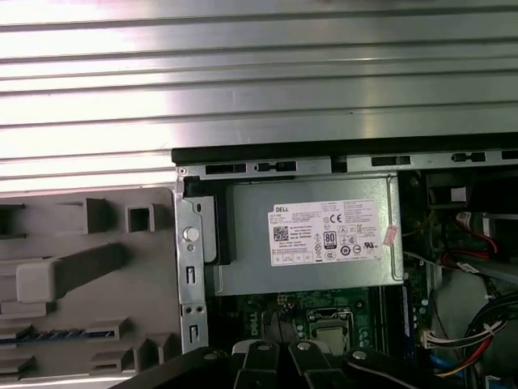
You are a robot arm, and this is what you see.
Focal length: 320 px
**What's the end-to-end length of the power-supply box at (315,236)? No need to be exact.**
Approximately 0.12 metres.

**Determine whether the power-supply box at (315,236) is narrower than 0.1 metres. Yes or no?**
Yes.

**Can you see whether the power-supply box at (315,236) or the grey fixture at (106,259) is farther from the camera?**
The grey fixture.

